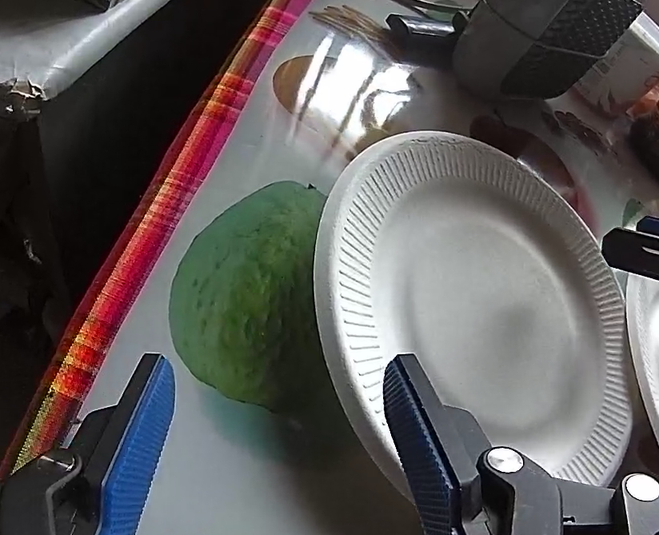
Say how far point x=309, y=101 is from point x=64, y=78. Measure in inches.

They're about 4.9 inches apart.

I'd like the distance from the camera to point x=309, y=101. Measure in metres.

Point x=309, y=101 sits about 0.228 metres away.

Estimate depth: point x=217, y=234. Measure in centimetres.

About 17.5 centimetres from the camera.

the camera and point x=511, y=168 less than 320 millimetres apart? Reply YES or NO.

YES.

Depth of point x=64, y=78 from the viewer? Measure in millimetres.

Roughly 203 millimetres from the viewpoint.

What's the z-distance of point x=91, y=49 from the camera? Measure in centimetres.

21.6 centimetres or so.

